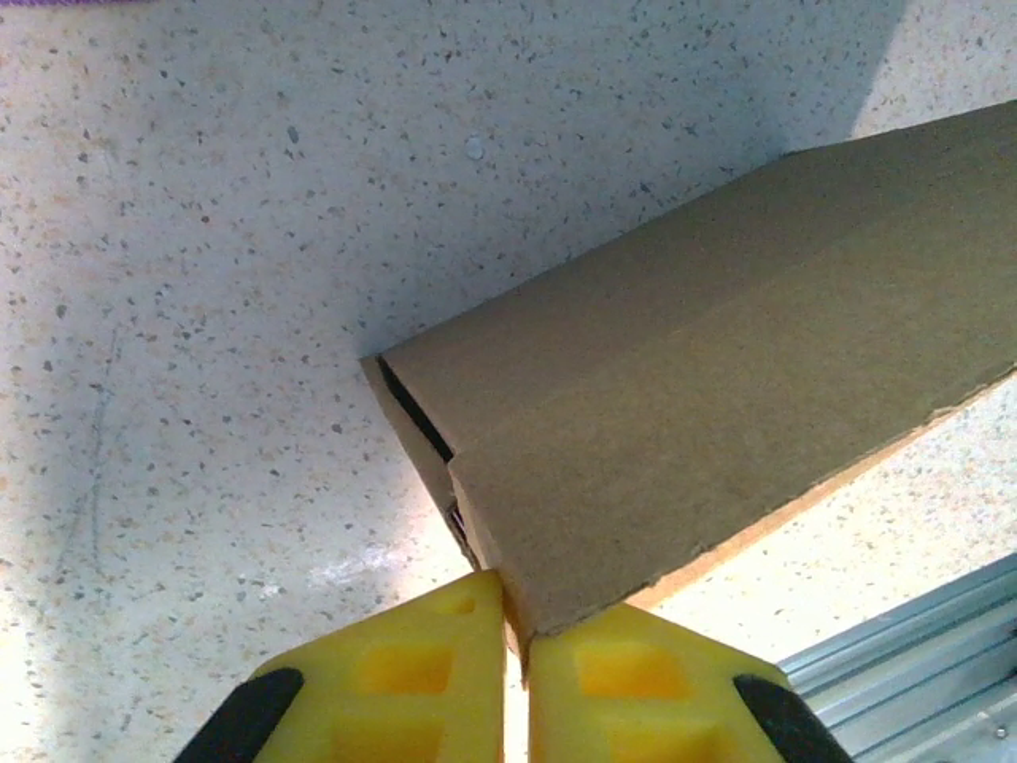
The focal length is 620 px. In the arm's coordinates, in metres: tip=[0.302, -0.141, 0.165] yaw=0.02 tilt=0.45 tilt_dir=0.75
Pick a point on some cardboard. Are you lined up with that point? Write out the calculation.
Cardboard: pixel (633, 412)
Spot straight below the gripper: (382, 403)
Error right in the picture ≈ 0.026 m
Error up in the picture ≈ 0.025 m
Picture right, in the arm's axes = (cos(yaw), sin(yaw)) = (cos(0.02), sin(0.02)) = (1.000, 0.020)
Picture up, in the arm's axes = (-sin(yaw), cos(yaw)) = (-0.020, 1.000)
Move = error right * picture right + error up * picture up = 0.026 * (1.000, 0.020) + 0.025 * (-0.020, 1.000) = (0.025, 0.026) m
New position = tip + move = (0.302, -0.141) + (0.025, 0.026) = (0.327, -0.115) m
Distance to move = sqrt(0.025^2 + 0.026^2) = 0.036 m
Lined up (within 0.02 m)? 0.036 >= 0.02, so no
